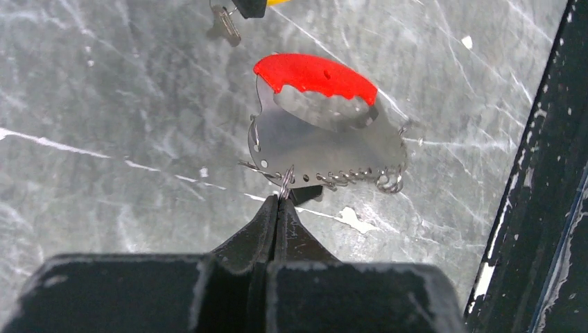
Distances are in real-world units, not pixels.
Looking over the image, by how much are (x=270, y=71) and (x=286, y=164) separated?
5.7 cm

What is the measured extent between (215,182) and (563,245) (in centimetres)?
31.1

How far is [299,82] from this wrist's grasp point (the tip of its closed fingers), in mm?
78

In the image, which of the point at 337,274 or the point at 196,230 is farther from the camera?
the point at 196,230

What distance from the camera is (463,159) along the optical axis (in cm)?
25.6

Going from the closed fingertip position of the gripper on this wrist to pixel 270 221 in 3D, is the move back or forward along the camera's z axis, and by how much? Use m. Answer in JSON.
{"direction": "back", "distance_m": 0.041}

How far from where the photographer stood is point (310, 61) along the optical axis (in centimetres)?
19.5

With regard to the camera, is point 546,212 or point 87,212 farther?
point 546,212

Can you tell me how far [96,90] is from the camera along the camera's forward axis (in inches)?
9.22

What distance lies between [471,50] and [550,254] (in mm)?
195

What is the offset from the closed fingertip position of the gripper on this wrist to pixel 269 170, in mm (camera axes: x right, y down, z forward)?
(-6, -16, 4)

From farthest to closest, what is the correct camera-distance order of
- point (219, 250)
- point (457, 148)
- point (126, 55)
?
point (457, 148) → point (126, 55) → point (219, 250)

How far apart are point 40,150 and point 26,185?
0.030 m

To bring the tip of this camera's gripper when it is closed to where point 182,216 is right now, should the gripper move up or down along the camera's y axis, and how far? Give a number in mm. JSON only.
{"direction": "down", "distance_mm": 22}

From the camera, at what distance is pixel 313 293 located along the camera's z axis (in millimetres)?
32

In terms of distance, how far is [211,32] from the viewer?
9.29 inches

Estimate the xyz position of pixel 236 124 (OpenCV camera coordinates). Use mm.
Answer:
(-46, -35, 243)

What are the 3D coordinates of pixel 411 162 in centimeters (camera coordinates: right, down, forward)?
(10.0, -0.5, 25.3)

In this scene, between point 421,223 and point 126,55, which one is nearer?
point 126,55

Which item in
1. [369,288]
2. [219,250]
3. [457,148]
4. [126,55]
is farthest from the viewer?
[457,148]

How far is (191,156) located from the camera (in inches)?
9.55

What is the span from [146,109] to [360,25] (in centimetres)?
18.5

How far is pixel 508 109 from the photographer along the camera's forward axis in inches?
10.04

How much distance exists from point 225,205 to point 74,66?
0.528 ft

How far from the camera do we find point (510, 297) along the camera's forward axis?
0.268m

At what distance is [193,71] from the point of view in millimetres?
237

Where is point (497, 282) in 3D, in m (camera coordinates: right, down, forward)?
(0.184, 0.102, 0.267)
